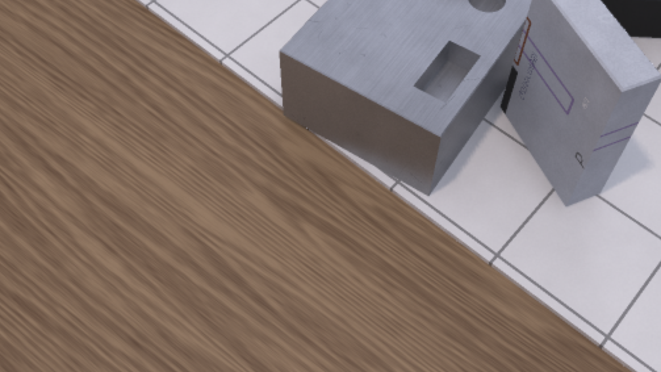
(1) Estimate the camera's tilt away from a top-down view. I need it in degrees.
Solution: 31
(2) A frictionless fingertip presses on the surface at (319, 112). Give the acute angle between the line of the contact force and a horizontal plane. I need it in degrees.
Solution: 0
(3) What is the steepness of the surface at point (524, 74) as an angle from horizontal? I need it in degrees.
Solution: 90
